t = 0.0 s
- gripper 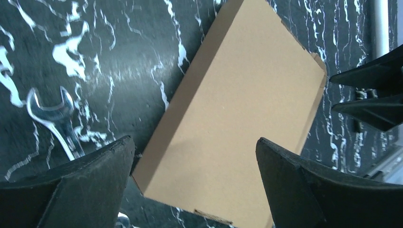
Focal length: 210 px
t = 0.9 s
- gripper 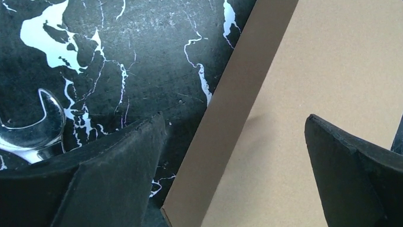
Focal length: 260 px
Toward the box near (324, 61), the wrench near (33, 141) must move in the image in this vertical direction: up.
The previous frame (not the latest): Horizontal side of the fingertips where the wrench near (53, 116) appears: left
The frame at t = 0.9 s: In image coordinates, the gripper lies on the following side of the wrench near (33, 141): right.
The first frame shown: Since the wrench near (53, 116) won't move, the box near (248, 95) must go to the left in the image to meet it.
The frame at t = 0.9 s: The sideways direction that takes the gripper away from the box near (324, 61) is left.
